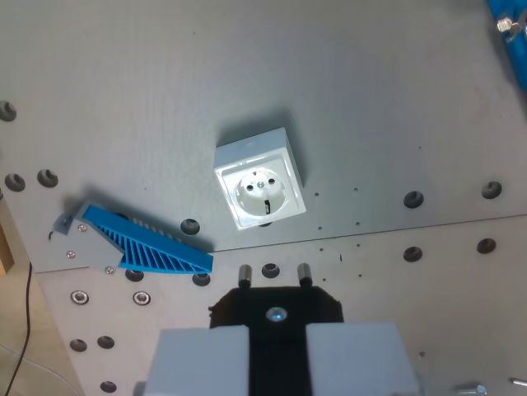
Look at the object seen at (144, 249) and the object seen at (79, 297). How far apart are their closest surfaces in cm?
8.4 centimeters
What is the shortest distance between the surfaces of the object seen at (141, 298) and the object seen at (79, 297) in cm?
4.7 centimeters
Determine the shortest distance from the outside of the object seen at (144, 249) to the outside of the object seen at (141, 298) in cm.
5.9 centimeters
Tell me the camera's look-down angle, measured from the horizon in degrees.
62 deg
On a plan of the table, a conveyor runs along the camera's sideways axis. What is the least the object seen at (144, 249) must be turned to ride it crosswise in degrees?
61 deg
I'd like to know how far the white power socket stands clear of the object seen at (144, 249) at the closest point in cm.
6.3 centimeters
